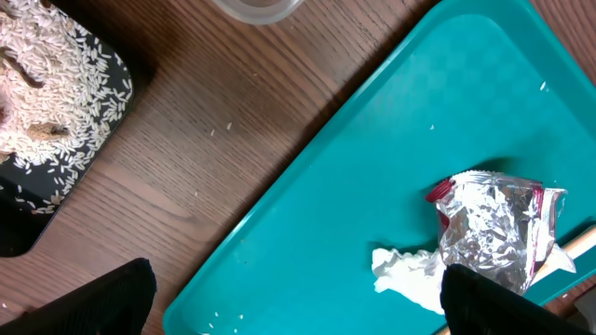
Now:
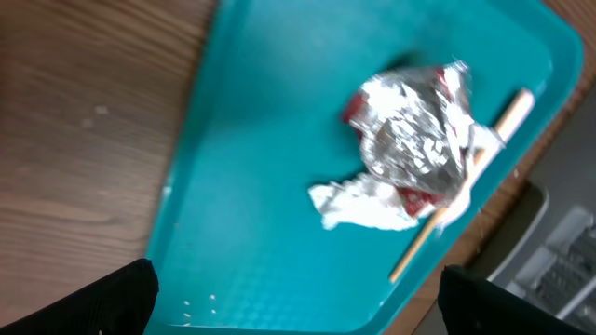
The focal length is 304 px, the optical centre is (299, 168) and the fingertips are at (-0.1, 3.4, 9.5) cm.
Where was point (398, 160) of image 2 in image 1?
[463, 249]
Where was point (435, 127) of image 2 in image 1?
[512, 232]
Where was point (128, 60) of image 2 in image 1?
[269, 94]
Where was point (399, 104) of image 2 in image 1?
[485, 202]
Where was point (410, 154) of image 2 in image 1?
[477, 247]
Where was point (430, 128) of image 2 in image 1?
[507, 231]
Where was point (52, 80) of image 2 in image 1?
[203, 91]
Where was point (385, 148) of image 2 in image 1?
[459, 237]
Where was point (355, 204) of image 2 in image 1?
[407, 276]
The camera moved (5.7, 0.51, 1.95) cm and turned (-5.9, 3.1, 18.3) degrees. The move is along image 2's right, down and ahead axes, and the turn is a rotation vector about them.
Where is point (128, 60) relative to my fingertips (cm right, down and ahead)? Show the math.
In image 1: (269, 94)
Lens distortion: small
With the camera's turn undone = (269, 94) rotated by (5.9, -3.1, -18.3) degrees = (224, 76)
Parallax in x = 224 - 128 = 96 px
Pixels from centre = 224 - 299 = -75 px
Depth = (focal length * move right - pixels from centre * move ahead) / parallax = (304 * 5.7 - (-75) * 1.95) / 96 = (1732.8 - (-146.25)) / 96 = 1879.05 / 96 = 19.6 cm
Right of the camera ~ -11.2 cm
Down from the camera ~ -7.0 cm
From the fingertips = (right, down, depth) - fingertips = (-11.2, -7.0, 19.6) - (-0.1, 3.4, 9.5) = (-11.1, -10.4, 10.1) cm
Between the fingers? no
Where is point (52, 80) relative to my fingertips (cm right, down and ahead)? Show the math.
In image 1: (203, 91)
Lens distortion: small
With the camera's turn undone = (203, 91) rotated by (5.9, -3.1, -18.3) degrees = (156, 94)
Parallax in x = 156 - 52 = 104 px
Pixels from centre = 156 - 299 = -143 px
Depth = (focal length * move right - pixels from centre * move ahead) / parallax = (304 * 5.7 - (-143) * 1.95) / 104 = (1732.8 - (-278.85)) / 104 = 2011.65 / 104 = 19.3 cm
Right of the camera ~ -15.9 cm
Down from the camera ~ -5.7 cm
From the fingertips = (right, down, depth) - fingertips = (-15.9, -5.7, 19.3) - (-0.1, 3.4, 9.5) = (-15.8, -9.1, 9.8) cm
Between the fingers? no
